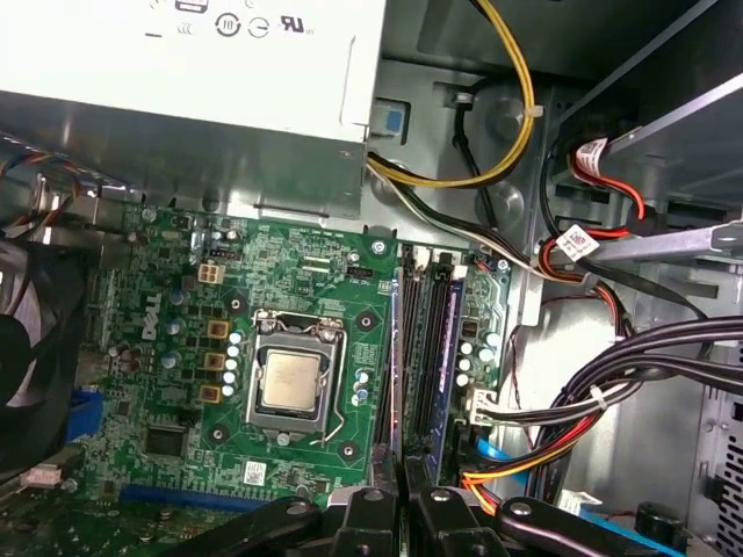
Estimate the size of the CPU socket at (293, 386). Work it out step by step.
Actual size ~ 6.7 cm
Endpoints: (289, 434), (301, 315)
Size in pixels = sqrt((301 - 289)**2 + (434 - 315)**2) = 120 px
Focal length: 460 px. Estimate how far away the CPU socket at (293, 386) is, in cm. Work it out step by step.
Distance = focal length * actual size / size in pixels = 460 * 6.7 / 120 = 25.7 cm
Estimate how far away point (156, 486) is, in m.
0.260
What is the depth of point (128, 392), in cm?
26.0
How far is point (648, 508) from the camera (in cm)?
26.1
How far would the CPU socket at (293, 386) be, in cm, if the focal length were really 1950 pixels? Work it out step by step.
Distance = focal length * actual size / size in pixels = 1950 * 6.7 / 120 = 108.9 cm
